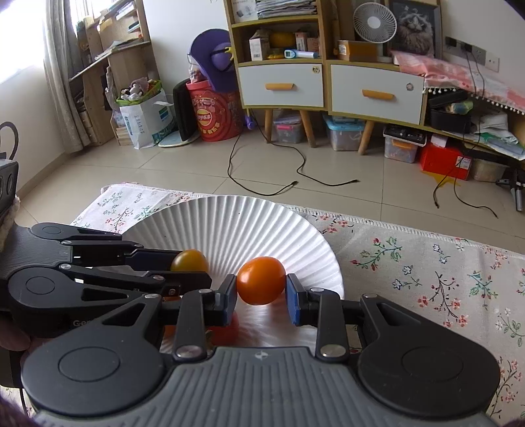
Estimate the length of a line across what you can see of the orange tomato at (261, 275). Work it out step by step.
Real size ~ 2.8 cm
Edge pixels: (261, 257), (261, 304)
Size in the image = 304 - 257 = 47 px
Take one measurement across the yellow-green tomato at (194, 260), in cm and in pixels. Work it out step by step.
Real size ~ 2.7 cm
Edge pixels: (173, 259), (207, 261)
Size in the image = sqrt((207 - 173)**2 + (261 - 259)**2) = 34 px
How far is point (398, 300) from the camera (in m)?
0.17
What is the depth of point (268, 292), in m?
0.13
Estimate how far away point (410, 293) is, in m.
0.17
